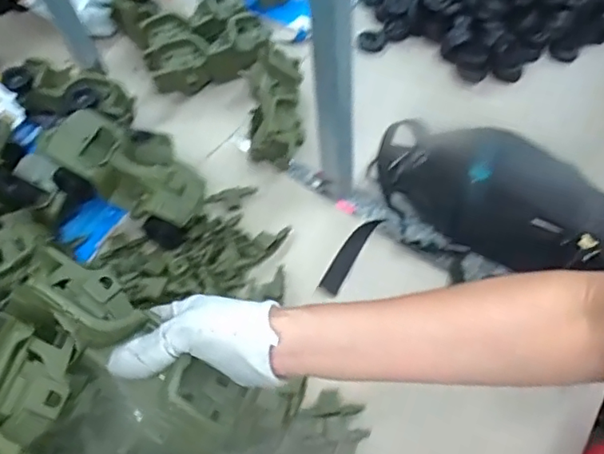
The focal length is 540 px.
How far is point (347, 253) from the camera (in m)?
0.657
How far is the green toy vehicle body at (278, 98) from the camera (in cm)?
74.9
